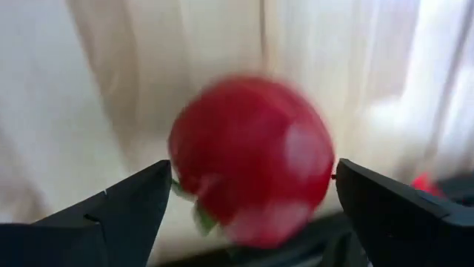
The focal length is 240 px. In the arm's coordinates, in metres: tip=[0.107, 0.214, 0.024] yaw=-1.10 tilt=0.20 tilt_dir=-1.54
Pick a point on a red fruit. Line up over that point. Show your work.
Red fruit: pixel (250, 160)
Where the gripper would land: (260, 176)
Error right in the image ≈ -0.010 m
Error up in the image ≈ 0.021 m
Image right, in the arm's axes = (cos(yaw), sin(yaw)) = (cos(-1.10), sin(-1.10)) = (0.454, -0.891)
Image up, in the arm's axes = (-sin(yaw), cos(yaw)) = (0.891, 0.454)
Move = error right × image right + error up × image up = -0.010 × (0.454, -0.891) + 0.021 × (0.891, 0.454) = (0.014, 0.018) m
Goal = tip + move = (0.107, 0.214) + (0.014, 0.018) = (0.121, 0.232) m
Length of the move = √(0.014² + 0.018²) = 0.023 m
Lined up before the move (within 0.02 m)? 0.023 ≥ 0.02, so no
